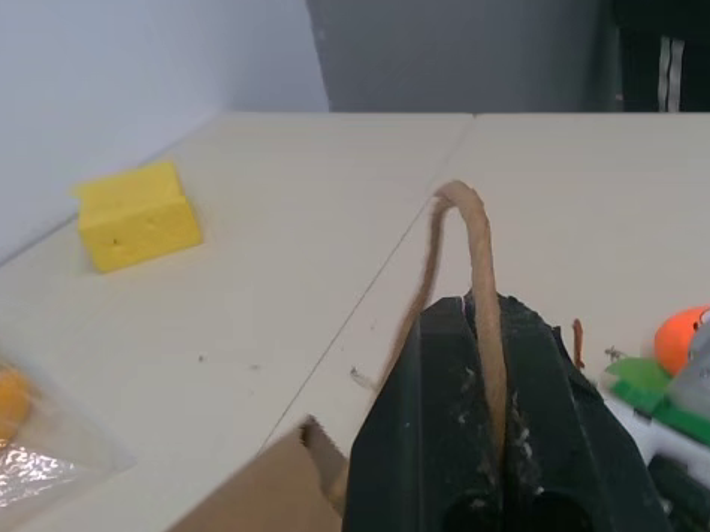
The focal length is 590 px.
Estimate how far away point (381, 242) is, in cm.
51.3
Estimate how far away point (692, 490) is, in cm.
17.7
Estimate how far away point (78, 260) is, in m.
0.57
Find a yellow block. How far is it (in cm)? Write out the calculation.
Pixel: (136, 215)
Edges: (79, 232), (186, 200)
Span in the image = sqrt((186 - 79)^2 + (232 - 200)^2) = 112 px
Real span: about 9.6 cm
Distance from the camera = focal length * real span / span in the image = 590 * 9.6 / 112 = 50.6 cm
